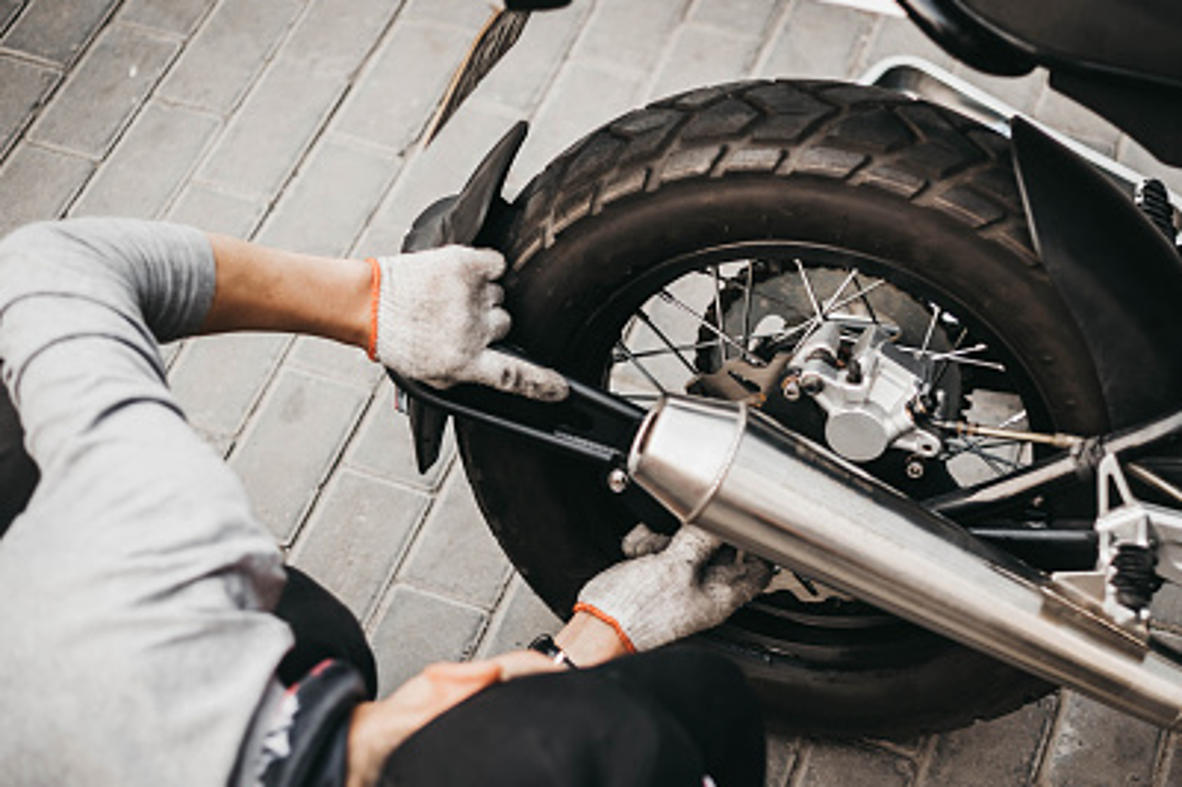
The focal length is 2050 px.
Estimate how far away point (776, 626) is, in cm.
213.5
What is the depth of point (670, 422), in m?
1.693
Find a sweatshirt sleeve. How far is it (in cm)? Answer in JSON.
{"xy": [122, 402], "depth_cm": 156.2}
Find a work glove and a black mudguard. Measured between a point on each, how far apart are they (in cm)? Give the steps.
Work glove: pixel (673, 588), depth: about 195.3 cm
Black mudguard: pixel (458, 231), depth: about 188.9 cm
Offset in the image plane: about 38.9 cm
Depth offset = 195.3 - 188.9 = 6.4 cm
Straight-line distance = sqrt(offset in the image plane^2 + depth offset^2) = sqrt(38.9^2 + 6.4^2) = 39.4 cm
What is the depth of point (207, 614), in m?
1.516
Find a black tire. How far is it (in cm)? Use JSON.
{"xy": [812, 219], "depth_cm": 178.6}
